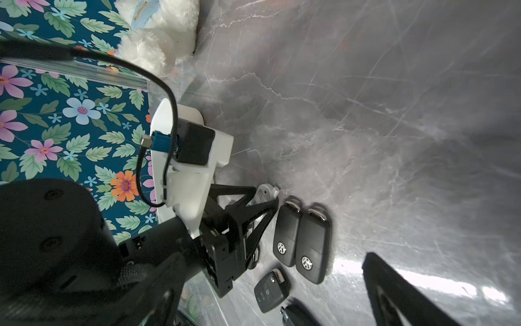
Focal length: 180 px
Quick one: in the hand's frame, is the black flip key at [272, 288] up or down from the tool line, and how far in cm? Write numbers in words.
Answer:
down: fifteen centimetres
How much more forward travel do the fingers need to be level with the black car key at [313, 237] in cm? Write numbers in words.
Answer:
seven centimetres
sideways offset the black car key at [313, 237] vs gripper
I need it in cm. Write numbers in words.
Answer:
right: five centimetres
What's the approach distance from the fingertips to the black flip key at [272, 288] in cm? Write numbers in words.
Answer:
seven centimetres
